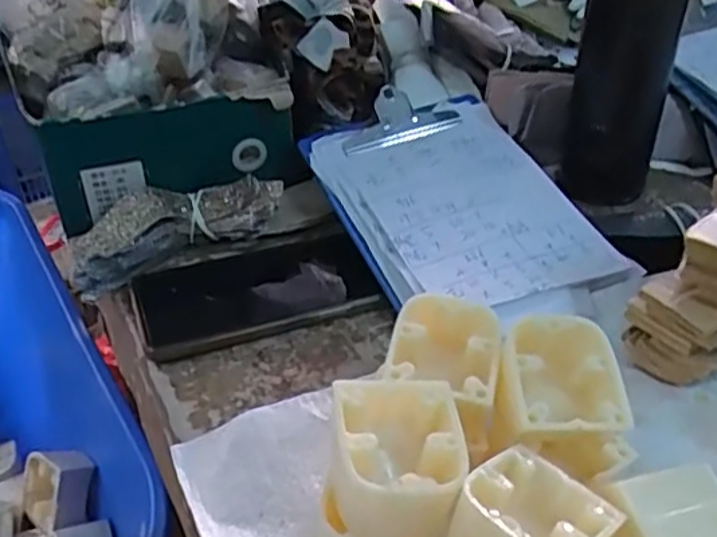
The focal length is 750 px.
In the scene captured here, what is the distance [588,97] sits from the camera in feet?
1.793

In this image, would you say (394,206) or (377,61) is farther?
(377,61)

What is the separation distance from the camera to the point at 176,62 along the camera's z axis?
52.7 cm

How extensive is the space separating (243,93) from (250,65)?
0.061 m

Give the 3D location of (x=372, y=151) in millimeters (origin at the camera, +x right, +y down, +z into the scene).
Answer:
(10, -85, 544)

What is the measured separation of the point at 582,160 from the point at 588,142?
1.4cm

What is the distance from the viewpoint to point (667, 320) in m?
0.397

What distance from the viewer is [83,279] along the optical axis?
19.10 inches

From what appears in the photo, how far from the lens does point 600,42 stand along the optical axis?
520mm

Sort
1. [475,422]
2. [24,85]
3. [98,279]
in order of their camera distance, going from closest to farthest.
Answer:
[475,422], [98,279], [24,85]

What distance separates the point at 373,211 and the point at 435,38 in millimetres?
179

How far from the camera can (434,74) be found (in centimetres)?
61.0

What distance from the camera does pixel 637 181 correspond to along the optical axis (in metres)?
0.568

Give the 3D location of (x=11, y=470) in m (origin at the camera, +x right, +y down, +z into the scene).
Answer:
(-0.278, 0.162, 0.599)

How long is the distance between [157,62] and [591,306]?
1.084ft

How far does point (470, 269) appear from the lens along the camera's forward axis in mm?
460

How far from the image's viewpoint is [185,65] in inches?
21.00

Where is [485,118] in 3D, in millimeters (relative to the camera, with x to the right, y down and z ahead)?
(96, -113, 567)

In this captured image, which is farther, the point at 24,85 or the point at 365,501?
the point at 24,85

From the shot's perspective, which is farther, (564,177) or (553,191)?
(564,177)

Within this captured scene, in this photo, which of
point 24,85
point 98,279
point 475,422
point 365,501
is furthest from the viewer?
point 24,85

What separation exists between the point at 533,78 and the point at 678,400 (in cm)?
27.5

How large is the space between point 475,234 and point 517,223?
1.20 inches
